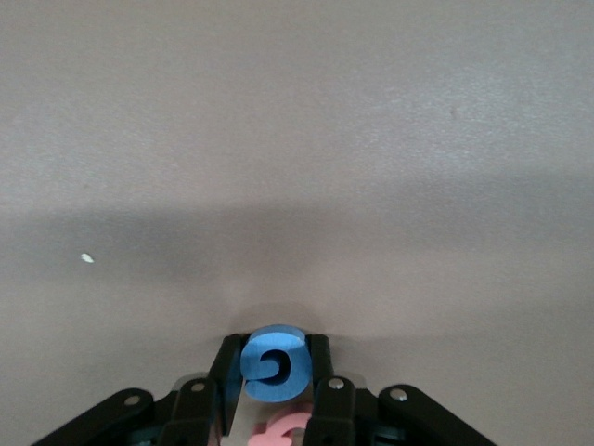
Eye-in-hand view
How far from the camera would you say the pink letter near <279, 432> is in cm? Round it. Just the number.

15

how far away is point <525, 367> from the camera in this shot
[cm] Round it. Just the number.

16

Please estimate how far the blue letter near <272, 365> lies from the pink letter near <279, 432>. [cm] Round it. Just the number.

3

Need depth of the blue letter near <272, 365> from the camera. [cm] Round it. Just the number.

15

Point <438, 410> vs point <177, 144>, which is nearer the lens?

point <438, 410>

Quick one: depth of point <361, 272> in cm? Round it. Just the number.

15

Guess how far point <342, 271> is from the lens. [cm] Round it. Just the number.

15

In three-dimensional space, how far apart are point <402, 23> and point <342, 271> in cm? Round it. Just the number.

10

